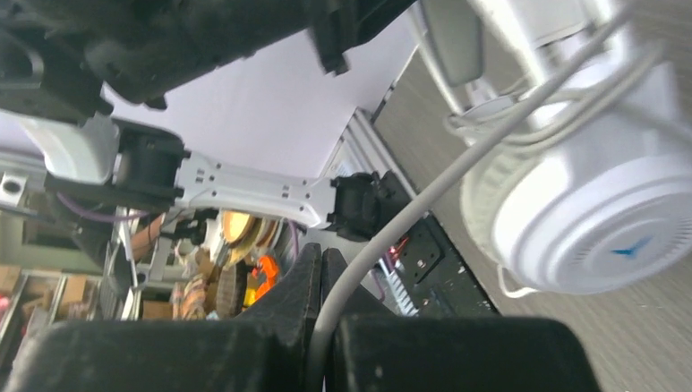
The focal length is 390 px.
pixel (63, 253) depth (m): 3.568
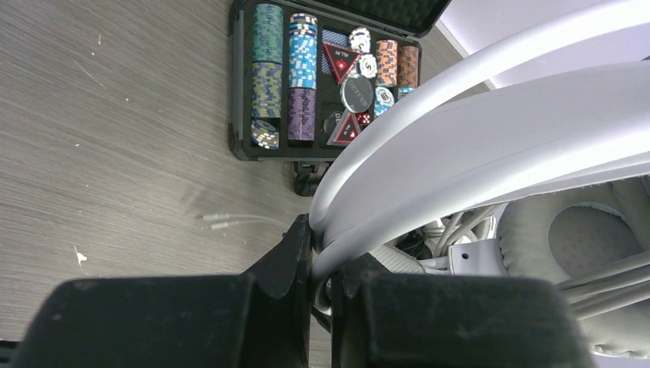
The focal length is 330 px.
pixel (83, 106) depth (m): 0.360
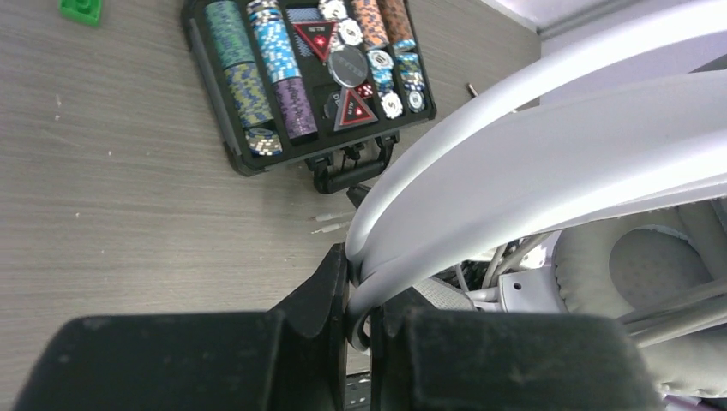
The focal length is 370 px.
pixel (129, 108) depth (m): 0.411
